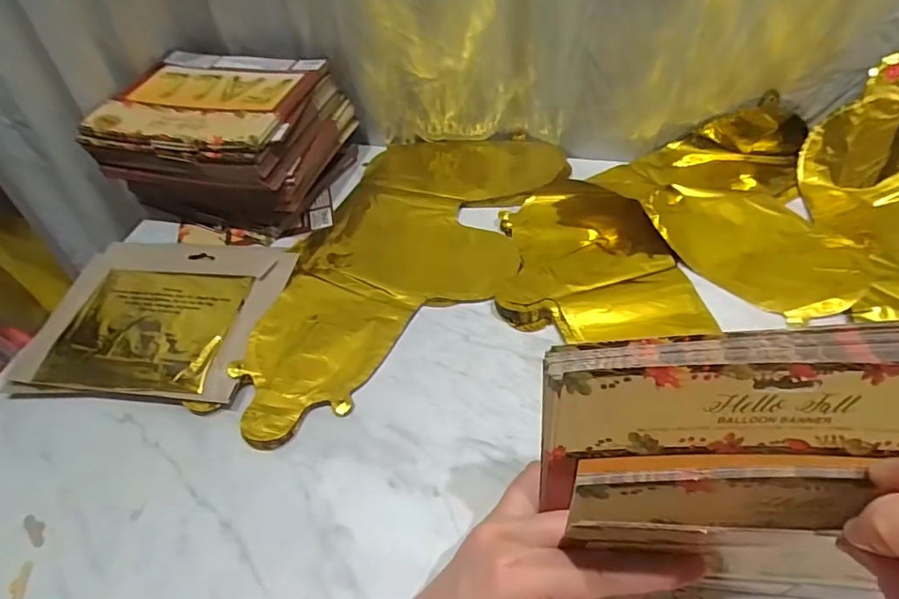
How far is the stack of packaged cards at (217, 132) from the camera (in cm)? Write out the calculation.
Edges: (77, 127), (347, 143)
Actual span ≈ 28.8 cm
Apparent span = √((347 − 77)² + (143 − 127)²) = 270 px
Focal length ≈ 520 px
Depth = focal length × actual span ÷ apparent span = 520 × 28.8 ÷ 270 = 55.5 cm
